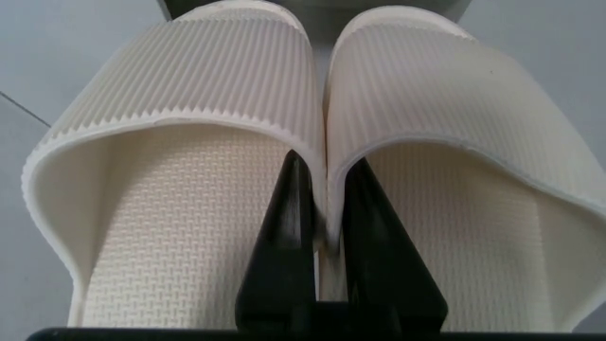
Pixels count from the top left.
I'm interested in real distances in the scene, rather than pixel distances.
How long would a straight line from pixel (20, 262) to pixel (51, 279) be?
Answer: 0.068 meters
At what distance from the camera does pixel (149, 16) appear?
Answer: 0.270 meters
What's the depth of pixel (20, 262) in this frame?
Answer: 0.541 meters
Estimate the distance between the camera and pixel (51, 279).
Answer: 0.531 meters
